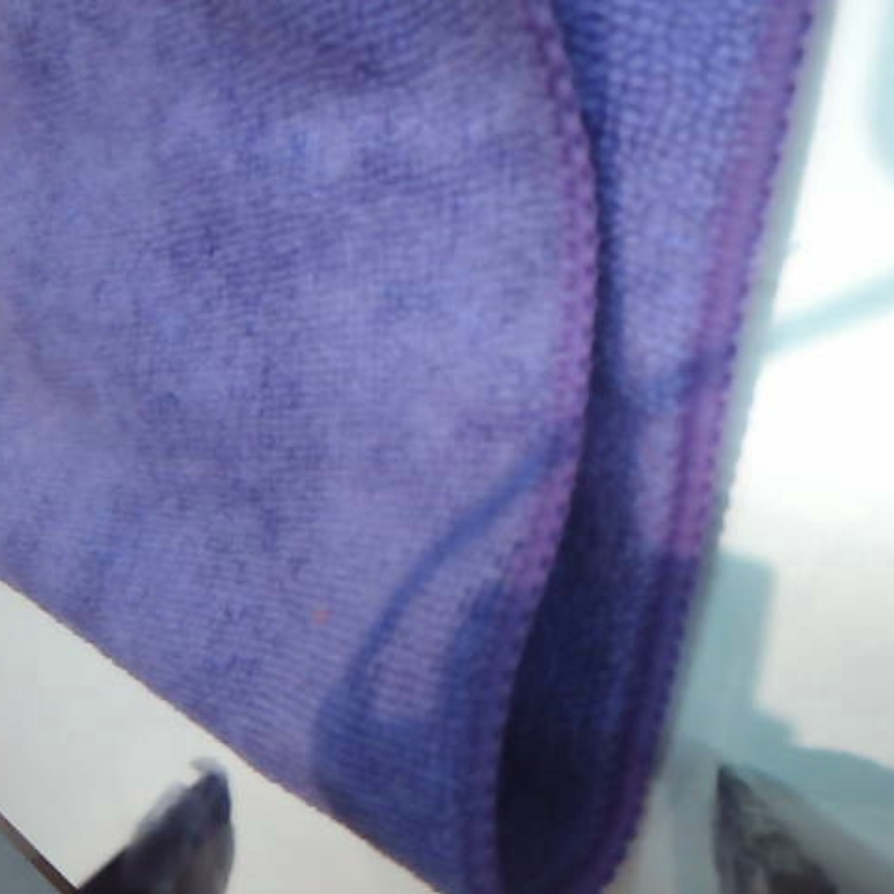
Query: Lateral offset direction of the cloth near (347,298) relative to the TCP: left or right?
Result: The answer is left.
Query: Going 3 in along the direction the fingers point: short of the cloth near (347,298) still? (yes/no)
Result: No
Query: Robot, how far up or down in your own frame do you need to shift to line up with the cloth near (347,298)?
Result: Approximately 1.5 in up.
